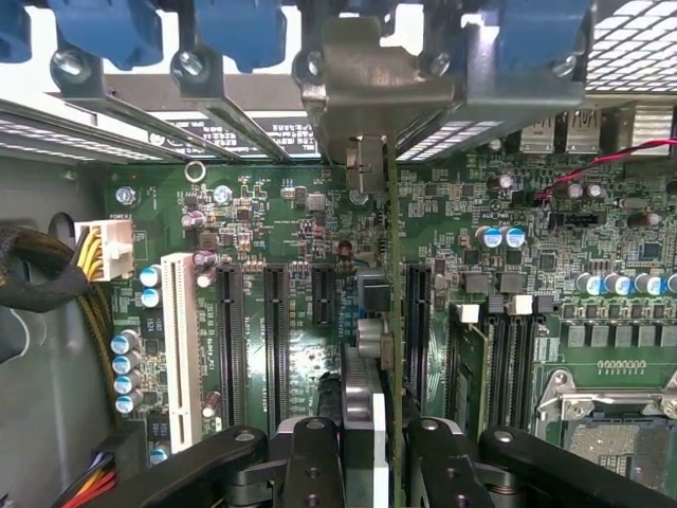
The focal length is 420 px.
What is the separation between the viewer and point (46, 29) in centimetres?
6.5

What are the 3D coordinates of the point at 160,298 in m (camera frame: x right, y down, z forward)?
(-0.075, 0.017, 0.176)

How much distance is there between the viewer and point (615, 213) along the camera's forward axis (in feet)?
0.588

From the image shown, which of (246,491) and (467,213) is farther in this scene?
(467,213)

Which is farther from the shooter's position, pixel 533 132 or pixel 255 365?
pixel 255 365

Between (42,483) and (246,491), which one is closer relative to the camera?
(246,491)

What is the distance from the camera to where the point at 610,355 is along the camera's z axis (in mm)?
187

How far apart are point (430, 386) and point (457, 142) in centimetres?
11.7

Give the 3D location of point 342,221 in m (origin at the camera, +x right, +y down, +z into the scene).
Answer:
(0.002, -0.016, 0.180)

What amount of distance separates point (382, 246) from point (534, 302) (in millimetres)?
66

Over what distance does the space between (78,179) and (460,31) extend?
6.44 inches

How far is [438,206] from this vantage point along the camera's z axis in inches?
7.04

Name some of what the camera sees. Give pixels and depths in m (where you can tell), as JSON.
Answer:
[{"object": "thin green-edged gpu", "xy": [397, 318]}, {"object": "green motherboard", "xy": [286, 213], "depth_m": 0.179}]

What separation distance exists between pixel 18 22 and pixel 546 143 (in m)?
0.163

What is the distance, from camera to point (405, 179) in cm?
17.7

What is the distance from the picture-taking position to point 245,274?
182 mm

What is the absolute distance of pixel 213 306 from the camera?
183 mm

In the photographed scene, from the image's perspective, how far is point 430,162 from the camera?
0.578ft
